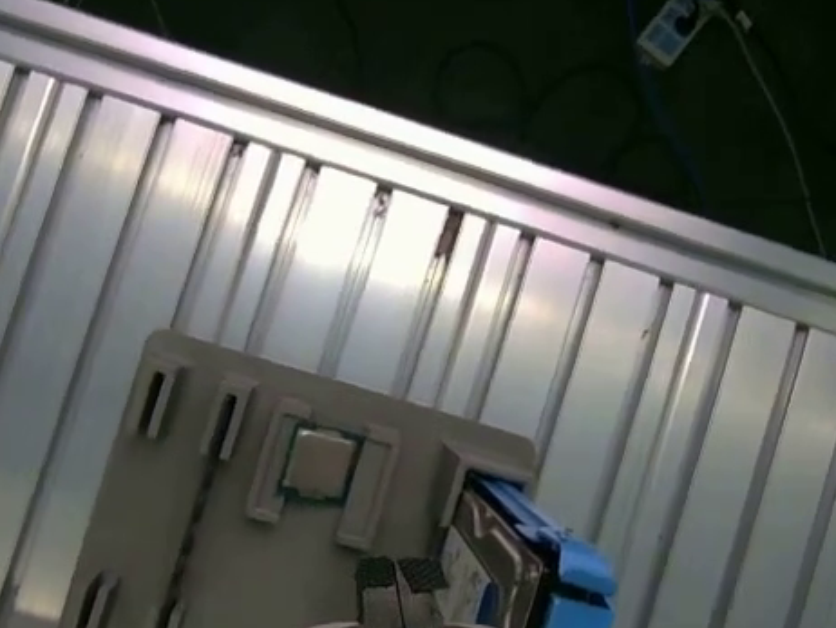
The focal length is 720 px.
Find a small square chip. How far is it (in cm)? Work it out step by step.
Location: (317, 464)
Opposite edges: (310, 498), (328, 431)
Apparent size = √((328 - 310)² + (498 - 431)²) = 69 px
Actual size ≈ 3.4 cm
Distance = focal length · actual size / apparent size = 720 · 3.4 / 69 = 35.5 cm
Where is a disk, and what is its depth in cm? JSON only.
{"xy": [522, 560], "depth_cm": 23.6}
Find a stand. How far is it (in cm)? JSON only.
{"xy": [205, 529], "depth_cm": 36.1}
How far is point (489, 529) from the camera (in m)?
0.28
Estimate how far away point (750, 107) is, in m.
1.26
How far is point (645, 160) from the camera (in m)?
1.25
